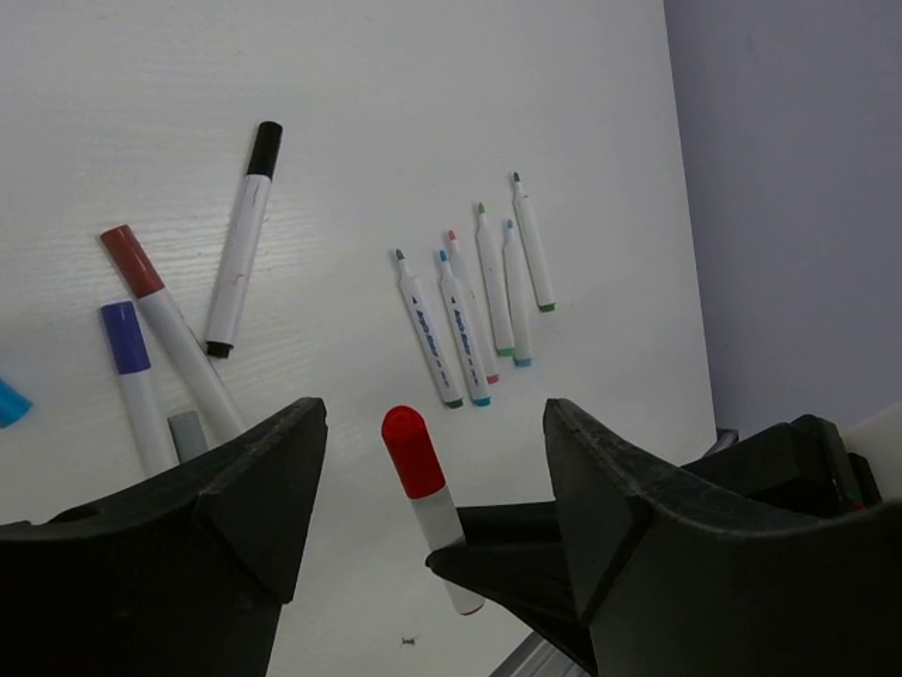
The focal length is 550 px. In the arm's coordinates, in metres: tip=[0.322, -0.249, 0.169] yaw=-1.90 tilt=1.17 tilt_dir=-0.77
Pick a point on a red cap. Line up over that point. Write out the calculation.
Red cap: at (405, 433)
Going straight down, the gripper lands at: (407, 406)
Error right in the picture ≈ -0.002 m
Error up in the picture ≈ -0.007 m
Picture right, in the arm's axes = (cos(yaw), sin(yaw)) = (cos(-1.90), sin(-1.90)) = (-0.323, -0.946)
Picture up, in the arm's axes = (-sin(yaw), cos(yaw)) = (0.946, -0.323)
Move = error right · picture right + error up · picture up = -0.002 · (-0.323, -0.946) + (-0.007) · (0.946, -0.323) = (-0.006, 0.004) m
New position = tip + move = (0.322, -0.249) + (-0.006, 0.004) = (0.316, -0.245) m
Length of the move = √((-0.006)² + 0.004²) = 0.007 m
Lined up before the move (within 0.02 m)? 0.007 < 0.02, so yes
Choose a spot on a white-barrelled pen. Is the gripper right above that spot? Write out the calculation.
White-barrelled pen: at (515, 274)
Going straight down, the gripper lands at: (407, 406)
Error right in the picture ≈ 0.218 m
Error up in the picture ≈ 0.096 m
Picture right, in the arm's axes = (cos(yaw), sin(yaw)) = (cos(-1.90), sin(-1.90)) = (-0.323, -0.946)
Picture up, in the arm's axes = (-sin(yaw), cos(yaw)) = (0.946, -0.323)
Move = error right · picture right + error up · picture up = 0.218 · (-0.323, -0.946) + 0.096 · (0.946, -0.323) = (0.020, -0.237) m
New position = tip + move = (0.322, -0.249) + (0.020, -0.237) = (0.342, -0.486) m
Length of the move = √(0.020² + (-0.237)²) = 0.238 m
Lined up (within 0.02 m)? 0.238 ≥ 0.02, so no
